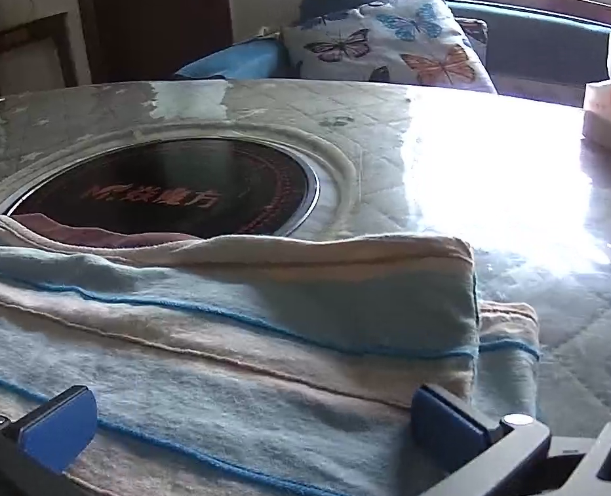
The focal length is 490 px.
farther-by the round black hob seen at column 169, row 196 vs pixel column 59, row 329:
137 millimetres
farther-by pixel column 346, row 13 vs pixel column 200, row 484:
1432 millimetres
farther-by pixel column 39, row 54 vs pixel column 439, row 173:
1991 millimetres
